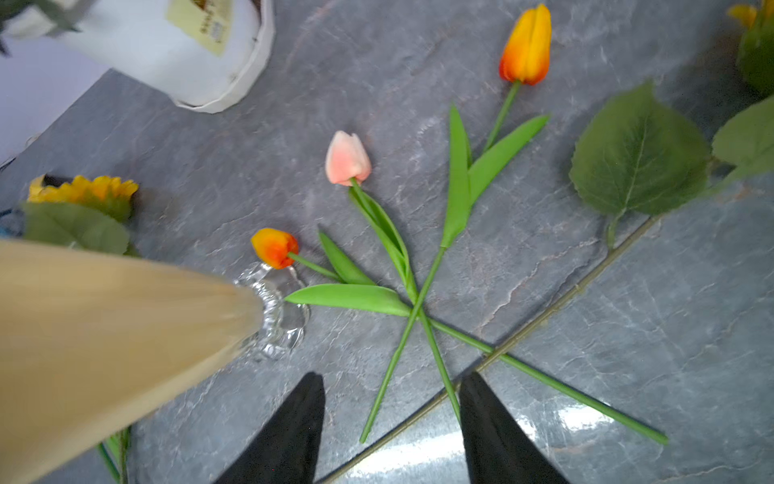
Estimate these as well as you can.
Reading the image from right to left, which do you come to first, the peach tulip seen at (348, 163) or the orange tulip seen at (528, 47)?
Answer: the orange tulip
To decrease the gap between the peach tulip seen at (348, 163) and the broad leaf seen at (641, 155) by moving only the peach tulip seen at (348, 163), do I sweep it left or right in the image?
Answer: right
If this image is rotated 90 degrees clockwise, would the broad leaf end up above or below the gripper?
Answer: below
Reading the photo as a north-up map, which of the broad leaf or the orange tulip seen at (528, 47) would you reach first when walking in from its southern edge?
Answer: the broad leaf
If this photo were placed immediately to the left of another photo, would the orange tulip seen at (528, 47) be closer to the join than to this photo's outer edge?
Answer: yes
